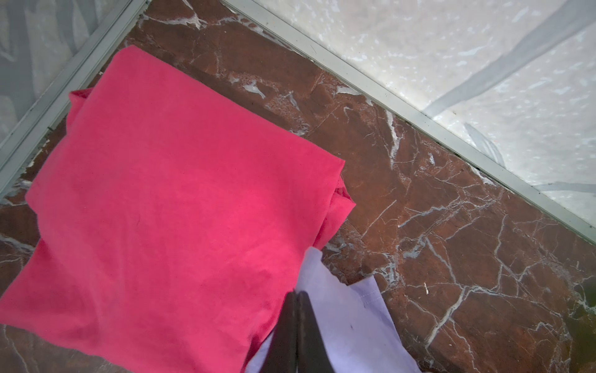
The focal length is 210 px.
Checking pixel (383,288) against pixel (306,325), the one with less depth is pixel (306,325).
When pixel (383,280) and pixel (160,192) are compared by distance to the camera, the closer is pixel (160,192).
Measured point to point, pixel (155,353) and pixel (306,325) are 5.9 inches apart.
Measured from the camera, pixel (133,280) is 6.1 inches away.
